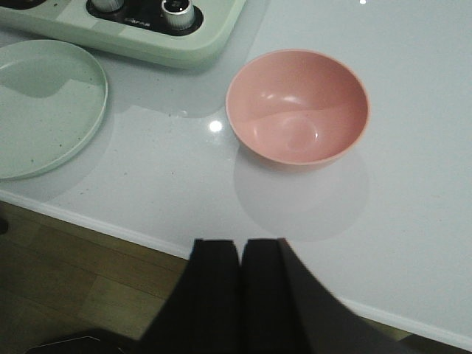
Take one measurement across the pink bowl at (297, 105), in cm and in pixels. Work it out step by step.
True size: about 13.0 cm
Edges: (226, 107), (368, 107)
Size in the image = 368 - 226 = 142 px
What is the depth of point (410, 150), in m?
0.380
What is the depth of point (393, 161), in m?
0.375
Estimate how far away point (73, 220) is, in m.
0.355
